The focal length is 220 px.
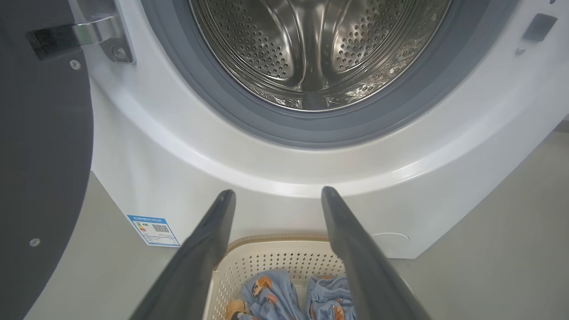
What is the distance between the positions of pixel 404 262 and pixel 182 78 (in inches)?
21.37

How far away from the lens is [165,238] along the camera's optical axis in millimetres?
402

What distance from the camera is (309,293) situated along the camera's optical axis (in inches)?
14.30

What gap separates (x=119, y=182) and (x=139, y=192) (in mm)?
29

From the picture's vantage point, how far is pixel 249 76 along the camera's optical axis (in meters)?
0.554

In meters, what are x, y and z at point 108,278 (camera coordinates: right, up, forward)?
(-0.323, -0.232, 0.399)

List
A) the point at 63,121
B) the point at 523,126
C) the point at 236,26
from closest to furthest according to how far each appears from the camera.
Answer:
the point at 63,121 < the point at 523,126 < the point at 236,26

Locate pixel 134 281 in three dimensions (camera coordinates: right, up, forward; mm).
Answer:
(-276, -238, 404)

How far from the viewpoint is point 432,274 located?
456 millimetres

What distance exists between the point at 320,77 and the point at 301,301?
19.24 inches

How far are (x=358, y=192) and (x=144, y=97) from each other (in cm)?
29.2

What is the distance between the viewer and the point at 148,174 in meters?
0.286

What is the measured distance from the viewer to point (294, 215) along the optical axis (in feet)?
1.139

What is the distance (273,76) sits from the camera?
558 millimetres

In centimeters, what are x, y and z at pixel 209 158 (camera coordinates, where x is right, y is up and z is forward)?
(-9.3, -0.5, 28.6)

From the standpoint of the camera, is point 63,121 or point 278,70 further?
point 278,70

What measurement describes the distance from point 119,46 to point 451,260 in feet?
2.280

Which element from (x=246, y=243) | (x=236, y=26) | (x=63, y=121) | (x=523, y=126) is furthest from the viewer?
(x=236, y=26)

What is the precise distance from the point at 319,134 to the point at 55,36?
0.808ft

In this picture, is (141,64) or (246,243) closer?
(141,64)

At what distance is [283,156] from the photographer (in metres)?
0.292

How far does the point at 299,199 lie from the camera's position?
1.050 feet

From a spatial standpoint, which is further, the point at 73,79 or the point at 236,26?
the point at 236,26
